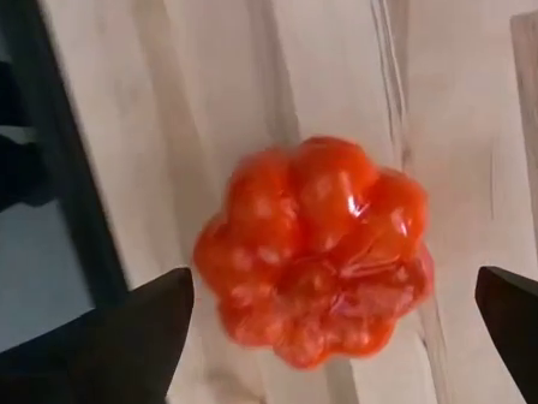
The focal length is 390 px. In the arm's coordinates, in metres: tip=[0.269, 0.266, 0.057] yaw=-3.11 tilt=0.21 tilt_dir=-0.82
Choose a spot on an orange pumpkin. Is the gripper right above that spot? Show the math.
Orange pumpkin: pixel (316, 245)
Going straight down, the gripper lands at: (343, 276)
Gap right in the picture ≈ -0.008 m
Gap up in the picture ≈ 0.009 m
Picture right, in the arm's axes = (cos(yaw), sin(yaw)) = (cos(-3.11), sin(-3.11)) = (-1.000, -0.032)
Picture up, in the arm's axes = (-sin(yaw), cos(yaw)) = (0.032, -1.000)
Move = gap right · picture right + gap up · picture up = -0.008 · (-1.000, -0.032) + 0.009 · (0.032, -1.000) = (0.008, -0.009) m
Goal = tip + move = (0.269, 0.266) + (0.008, -0.009) = (0.277, 0.257) m
Distance to move = √(0.008² + (-0.009)²) = 0.012 m
Lined up (within 0.02 m)? 0.012 < 0.02, so yes
